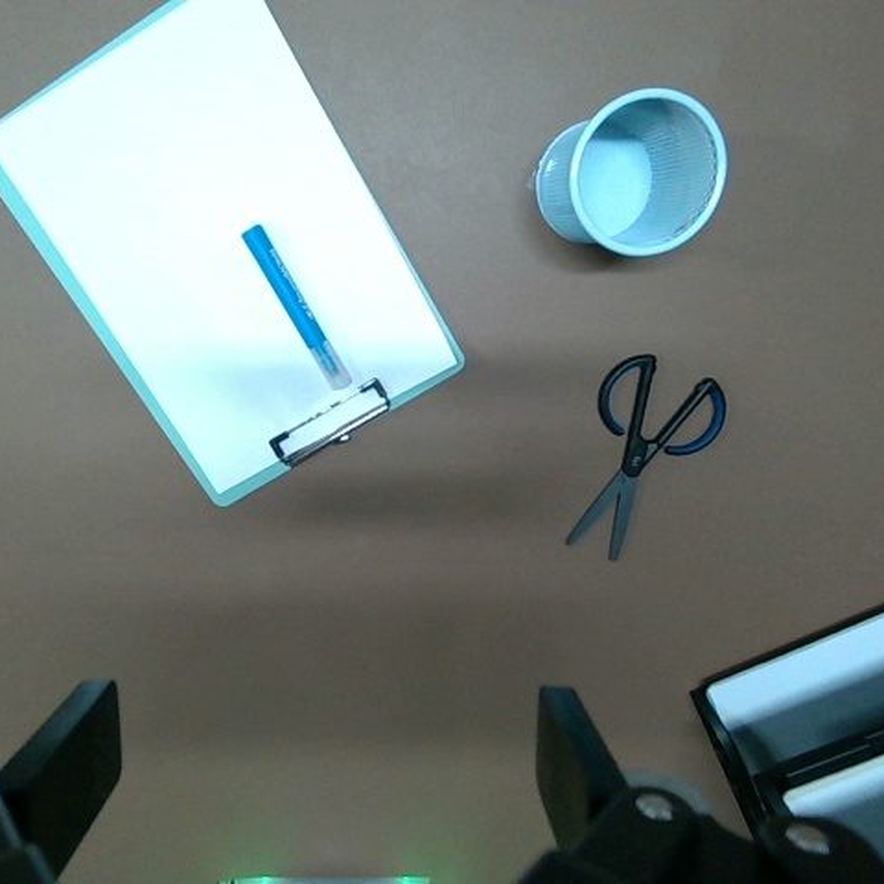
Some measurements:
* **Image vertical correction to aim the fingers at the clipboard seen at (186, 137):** up
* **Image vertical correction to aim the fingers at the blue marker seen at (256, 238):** up
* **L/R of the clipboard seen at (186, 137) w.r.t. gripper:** left
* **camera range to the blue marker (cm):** 49.0
